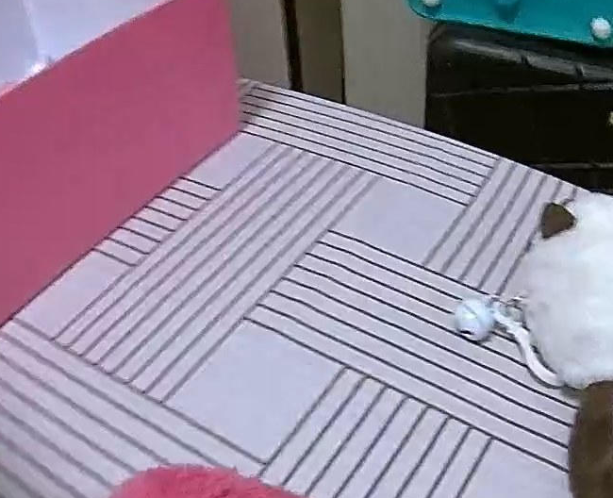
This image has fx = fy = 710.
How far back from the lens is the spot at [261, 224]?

Around 370mm.

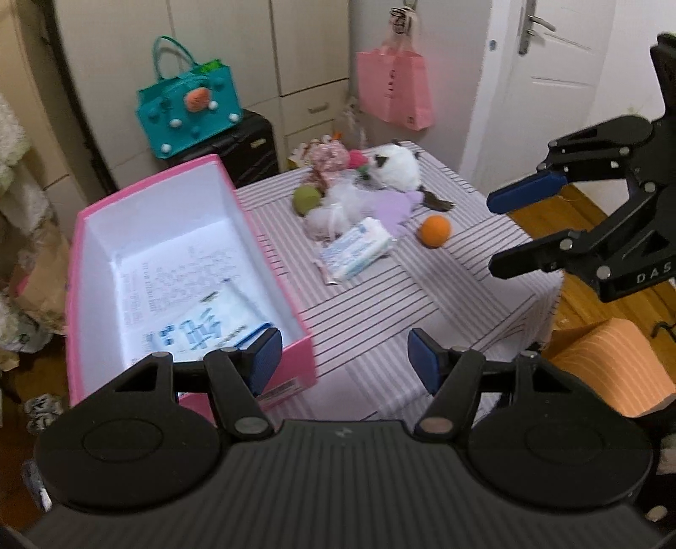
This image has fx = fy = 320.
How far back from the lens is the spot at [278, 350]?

Around 134mm.

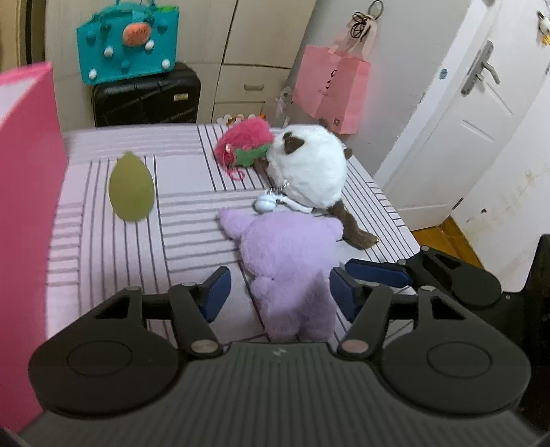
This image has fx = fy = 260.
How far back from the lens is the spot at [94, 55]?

Around 453mm.

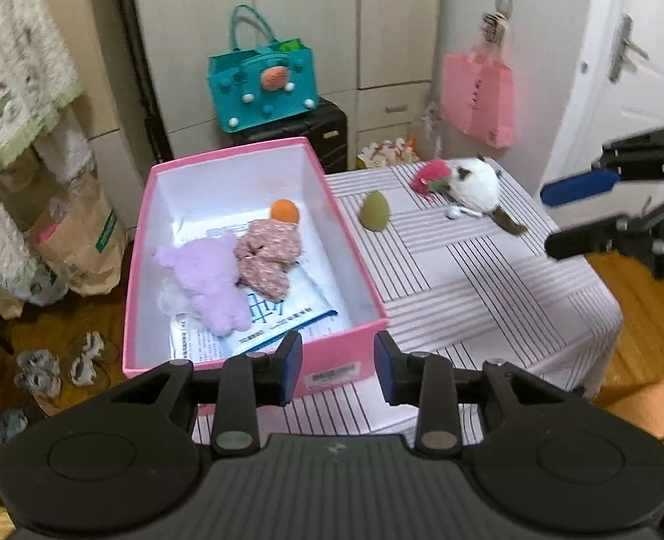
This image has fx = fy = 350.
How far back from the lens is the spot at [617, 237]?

Around 127mm.

